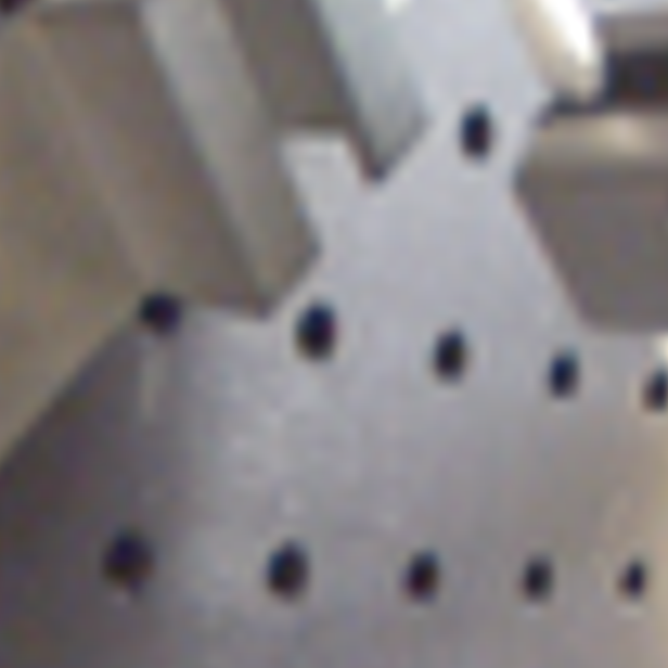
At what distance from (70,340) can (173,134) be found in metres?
0.03

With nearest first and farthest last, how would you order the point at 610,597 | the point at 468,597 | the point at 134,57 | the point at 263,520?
the point at 134,57 < the point at 263,520 < the point at 468,597 < the point at 610,597

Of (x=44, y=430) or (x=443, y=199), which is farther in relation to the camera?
(x=443, y=199)

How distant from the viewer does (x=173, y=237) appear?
15.0cm

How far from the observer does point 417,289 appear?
0.634ft

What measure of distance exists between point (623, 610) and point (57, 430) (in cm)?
11.1

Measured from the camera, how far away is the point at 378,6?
14.8cm

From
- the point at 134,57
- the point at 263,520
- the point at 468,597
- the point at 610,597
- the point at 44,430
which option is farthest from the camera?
the point at 610,597

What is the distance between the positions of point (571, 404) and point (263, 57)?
8.2cm

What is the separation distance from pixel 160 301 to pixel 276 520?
0.092 ft

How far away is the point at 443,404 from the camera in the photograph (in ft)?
0.65

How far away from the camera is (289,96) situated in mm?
159

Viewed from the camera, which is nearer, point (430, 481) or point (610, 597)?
point (430, 481)

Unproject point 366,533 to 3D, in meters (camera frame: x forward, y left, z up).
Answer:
(0.192, -0.005, -0.021)

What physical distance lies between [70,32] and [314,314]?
57mm

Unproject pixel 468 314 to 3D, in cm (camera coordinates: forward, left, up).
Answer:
(20.0, -2.0, 0.2)

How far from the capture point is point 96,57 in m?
0.14

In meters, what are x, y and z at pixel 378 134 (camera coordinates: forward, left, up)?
(0.149, -0.005, 0.017)

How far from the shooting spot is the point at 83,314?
15.7 centimetres

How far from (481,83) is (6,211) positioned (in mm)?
78

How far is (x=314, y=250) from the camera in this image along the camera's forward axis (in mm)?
145

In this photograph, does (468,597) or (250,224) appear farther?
(468,597)

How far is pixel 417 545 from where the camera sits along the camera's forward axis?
7.79 inches
